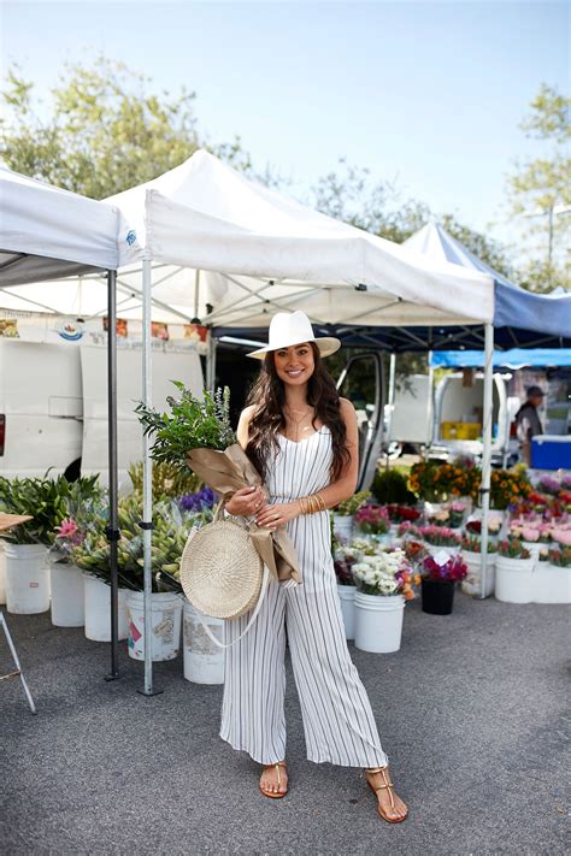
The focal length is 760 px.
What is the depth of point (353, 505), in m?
6.750
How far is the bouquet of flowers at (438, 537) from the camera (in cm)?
623.8
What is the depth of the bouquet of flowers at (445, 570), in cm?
557.8
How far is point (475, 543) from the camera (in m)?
6.318
